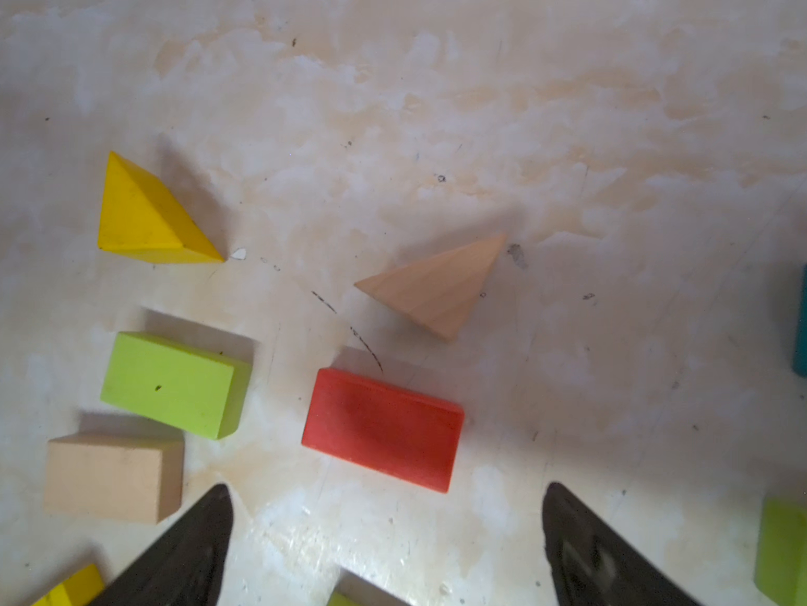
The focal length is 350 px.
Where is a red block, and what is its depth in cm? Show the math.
Position in the image: (394, 429)
Edge pixels: (309, 407), (456, 450)
Span in the image = sqrt((456 - 309)^2 + (450 - 407)^2) = 153 px
True span: about 5.9 cm
Depth = focal length * true span / span in the image = 350 * 5.9 / 153 = 13.5 cm
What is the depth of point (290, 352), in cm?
16.0
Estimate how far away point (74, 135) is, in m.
0.192
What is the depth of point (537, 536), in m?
0.137
